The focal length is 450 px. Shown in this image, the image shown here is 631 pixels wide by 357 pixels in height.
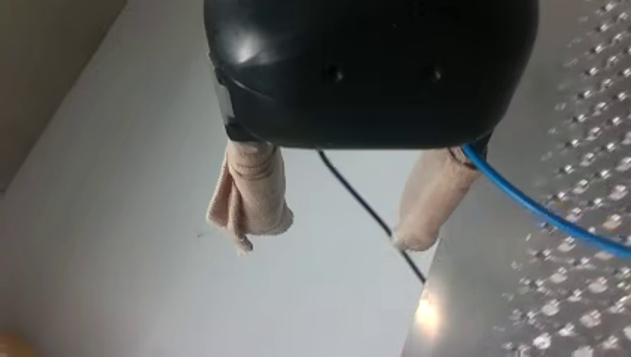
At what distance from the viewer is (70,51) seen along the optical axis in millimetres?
2036

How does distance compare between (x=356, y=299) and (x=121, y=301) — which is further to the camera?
(x=121, y=301)

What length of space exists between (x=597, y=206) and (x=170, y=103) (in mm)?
1651

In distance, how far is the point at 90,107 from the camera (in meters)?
1.95

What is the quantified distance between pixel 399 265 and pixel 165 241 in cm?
73.7

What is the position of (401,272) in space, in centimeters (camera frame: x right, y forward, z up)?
(18.7, 105.4, -18.8)

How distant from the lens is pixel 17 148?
6.438ft

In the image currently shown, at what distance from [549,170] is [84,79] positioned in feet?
7.34

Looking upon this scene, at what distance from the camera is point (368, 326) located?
40.72 inches

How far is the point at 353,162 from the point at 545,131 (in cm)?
93.5

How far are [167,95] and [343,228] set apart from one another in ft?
3.22

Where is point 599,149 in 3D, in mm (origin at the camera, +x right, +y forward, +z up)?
(176, 287, 27)

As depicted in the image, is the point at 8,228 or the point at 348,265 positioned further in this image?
the point at 8,228

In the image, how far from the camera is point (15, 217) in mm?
1821

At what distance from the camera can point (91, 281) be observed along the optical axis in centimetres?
145.0

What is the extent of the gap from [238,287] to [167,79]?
0.99 metres

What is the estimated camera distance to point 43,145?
197.7 centimetres

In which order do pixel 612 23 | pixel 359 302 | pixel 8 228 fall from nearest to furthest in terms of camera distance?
pixel 612 23, pixel 359 302, pixel 8 228

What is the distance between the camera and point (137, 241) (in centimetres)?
144.2

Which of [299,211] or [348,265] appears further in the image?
[299,211]

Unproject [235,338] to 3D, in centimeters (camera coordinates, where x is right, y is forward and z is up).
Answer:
(-21.4, 114.5, -36.9)

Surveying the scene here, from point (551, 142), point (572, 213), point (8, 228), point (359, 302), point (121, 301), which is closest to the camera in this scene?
point (572, 213)

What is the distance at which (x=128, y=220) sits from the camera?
4.950 feet
